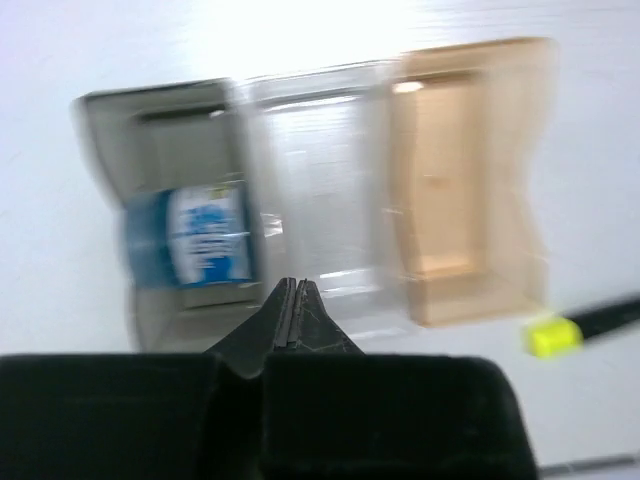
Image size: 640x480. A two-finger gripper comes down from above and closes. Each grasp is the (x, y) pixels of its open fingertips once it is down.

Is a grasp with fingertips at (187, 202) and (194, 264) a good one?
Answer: No

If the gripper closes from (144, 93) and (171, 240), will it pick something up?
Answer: No

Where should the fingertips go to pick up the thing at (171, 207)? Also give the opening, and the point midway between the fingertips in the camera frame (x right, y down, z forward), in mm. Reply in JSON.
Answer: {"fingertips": [[118, 213], [264, 208]], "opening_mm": 90, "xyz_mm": [-75, -21, 245]}

